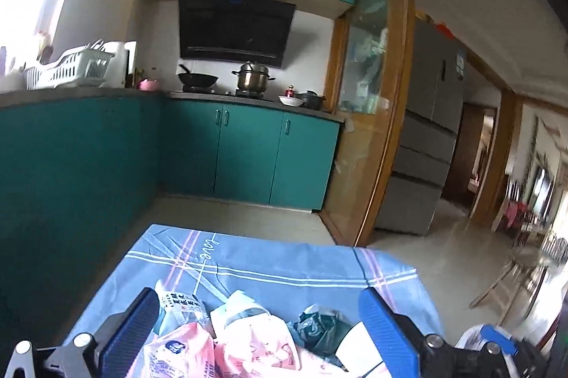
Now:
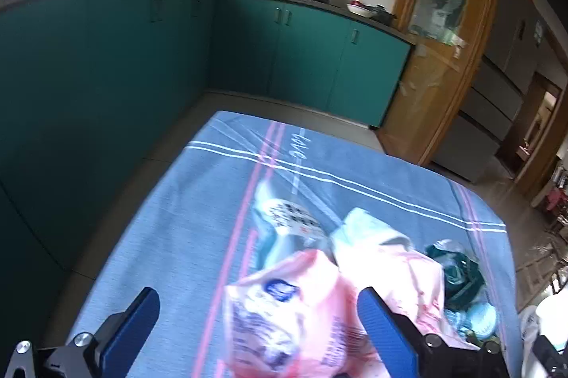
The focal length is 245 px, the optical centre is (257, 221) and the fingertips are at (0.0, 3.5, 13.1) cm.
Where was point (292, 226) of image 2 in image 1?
[174, 306]
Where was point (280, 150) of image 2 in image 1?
[192, 254]
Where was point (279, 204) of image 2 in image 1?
[167, 294]
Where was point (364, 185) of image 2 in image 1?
[258, 273]
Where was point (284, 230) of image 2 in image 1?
[168, 309]
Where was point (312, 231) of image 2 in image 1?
[191, 308]
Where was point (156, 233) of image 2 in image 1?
[102, 314]
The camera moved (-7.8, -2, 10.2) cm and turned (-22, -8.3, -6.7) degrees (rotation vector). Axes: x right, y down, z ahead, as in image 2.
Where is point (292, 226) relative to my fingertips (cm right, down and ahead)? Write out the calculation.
In image 1: (174, 306)
Lens distortion: too large to triangulate
Estimated depth ≈ 15.5 cm
Right of the camera = (x - centre x) · depth / focal length = (292 - 257) · 15.5 / 245 = 2.2 cm
Down from the camera = (y - centre y) · depth / focal length = (226 - 221) · 15.5 / 245 = 0.3 cm
From the fingertips = (right, down, depth) - fingertips = (2.2, 0.3, 15.5) - (0.0, 3.5, 13.1) = (2.2, -3.2, 2.4) cm
Would the fingertips close on that exact spot? no
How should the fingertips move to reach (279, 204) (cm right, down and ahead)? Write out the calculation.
In image 1: (167, 294)
Lens distortion: too large to triangulate
Estimated depth ≈ 16.6 cm
Right of the camera = (x - centre x) · depth / focal length = (279 - 257) · 16.6 / 245 = 1.5 cm
Down from the camera = (y - centre y) · depth / focal length = (204 - 221) · 16.6 / 245 = -1.2 cm
From the fingertips = (right, down, depth) - fingertips = (1.5, -1.2, 16.6) - (0.0, 3.5, 13.1) = (1.5, -4.7, 3.5) cm
Would the fingertips close on that exact spot? no
